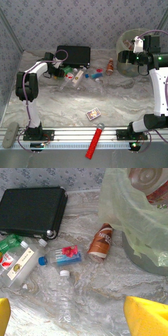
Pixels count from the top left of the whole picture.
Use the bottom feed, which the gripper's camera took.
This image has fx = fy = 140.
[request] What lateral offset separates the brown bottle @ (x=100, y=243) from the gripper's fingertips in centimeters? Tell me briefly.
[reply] Estimate: 10.3 centimetres to the right.
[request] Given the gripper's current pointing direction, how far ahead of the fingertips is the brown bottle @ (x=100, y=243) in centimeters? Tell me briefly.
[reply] 31.0 centimetres in the pointing direction.
